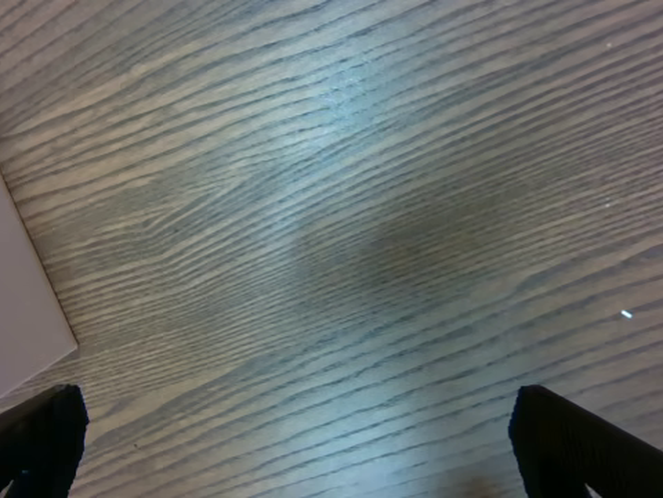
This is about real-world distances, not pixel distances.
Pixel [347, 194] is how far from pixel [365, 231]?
~21 millimeters

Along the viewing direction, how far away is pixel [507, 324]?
~229 millimeters

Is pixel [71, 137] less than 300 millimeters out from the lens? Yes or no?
yes

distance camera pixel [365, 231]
~225 millimeters

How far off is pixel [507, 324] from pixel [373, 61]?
~142 millimeters

